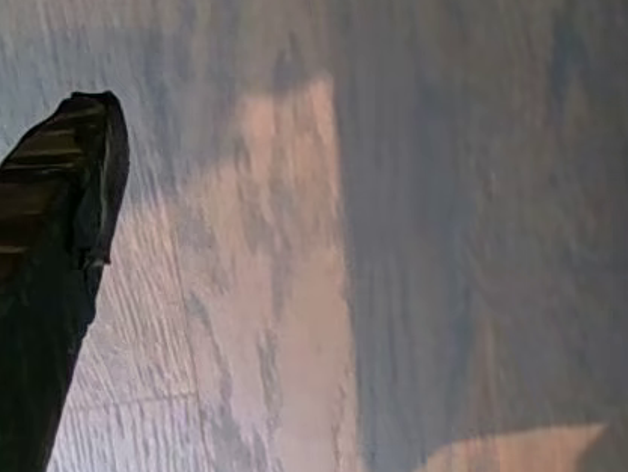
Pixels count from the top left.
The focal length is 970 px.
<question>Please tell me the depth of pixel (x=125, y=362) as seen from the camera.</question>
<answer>18 in</answer>
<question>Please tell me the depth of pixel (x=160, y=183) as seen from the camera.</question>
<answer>16 in</answer>
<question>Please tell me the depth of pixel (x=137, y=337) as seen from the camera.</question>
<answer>18 in</answer>
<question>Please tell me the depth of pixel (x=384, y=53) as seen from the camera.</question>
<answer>16 in</answer>
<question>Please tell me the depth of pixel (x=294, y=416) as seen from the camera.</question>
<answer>19 in</answer>
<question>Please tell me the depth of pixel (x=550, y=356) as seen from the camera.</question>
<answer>19 in</answer>
